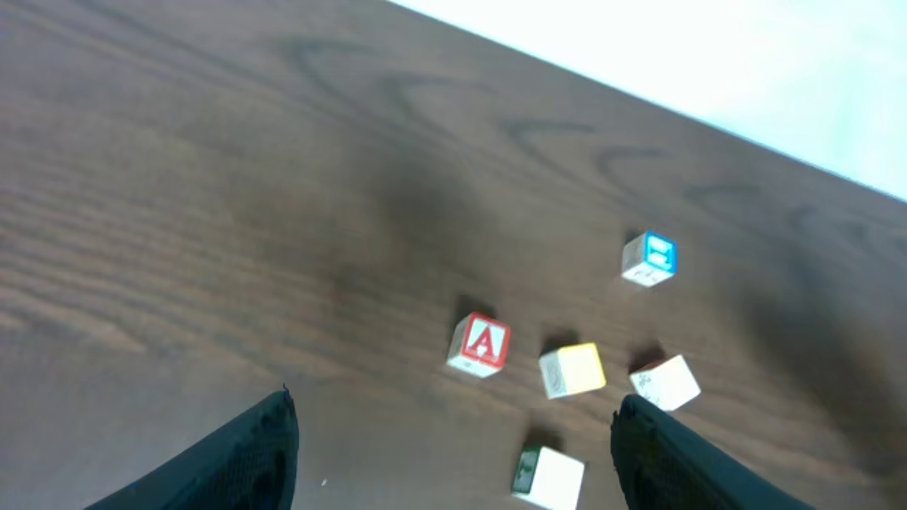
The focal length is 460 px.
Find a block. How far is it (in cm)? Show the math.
Pixel: (571, 363)
Edge pixels: (543, 376), (600, 363)
Span in pixels = √((600 - 543)² + (376 - 363)²) = 58 px
Real span ≈ 4.0 cm
Depth = focal length × real span / span in pixels = 460 × 4.0 / 58 = 31.7 cm
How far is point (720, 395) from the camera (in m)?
0.372
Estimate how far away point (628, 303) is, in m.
0.378
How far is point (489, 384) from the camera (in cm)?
31.6
